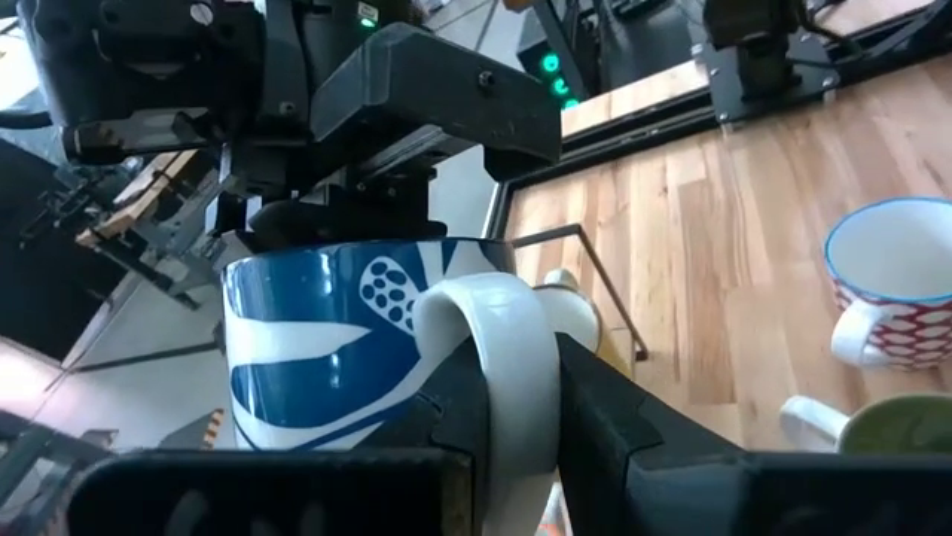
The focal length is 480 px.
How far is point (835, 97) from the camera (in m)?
0.552
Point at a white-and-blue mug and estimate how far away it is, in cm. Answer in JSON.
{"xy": [351, 314], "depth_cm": 10.4}
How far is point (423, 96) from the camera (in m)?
0.104
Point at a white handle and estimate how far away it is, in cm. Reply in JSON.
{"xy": [484, 304], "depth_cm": 8.7}
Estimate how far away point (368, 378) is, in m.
0.104
